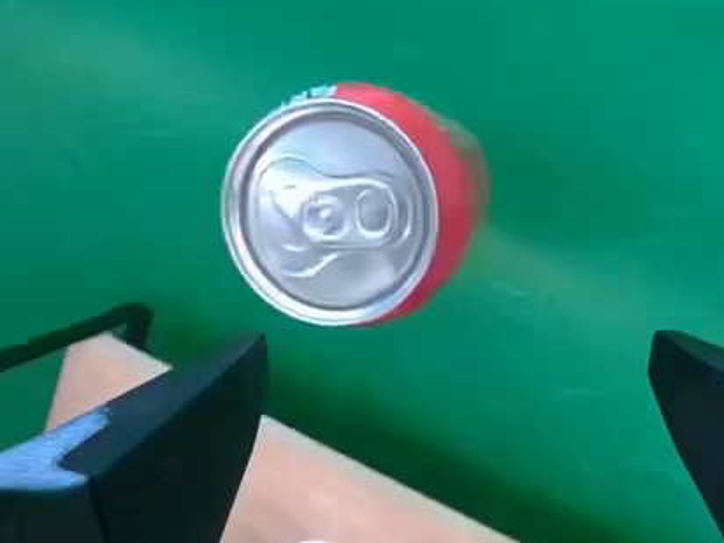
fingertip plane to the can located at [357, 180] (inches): 1.9
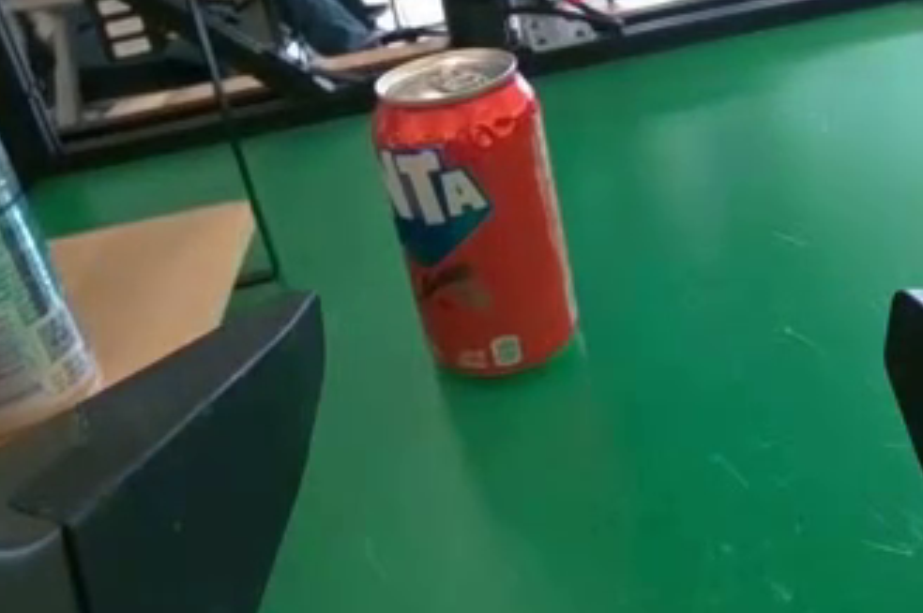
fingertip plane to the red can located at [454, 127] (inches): 8.6
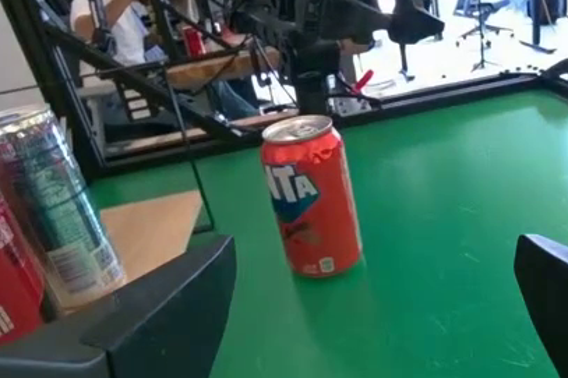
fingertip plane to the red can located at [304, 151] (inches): 8.7
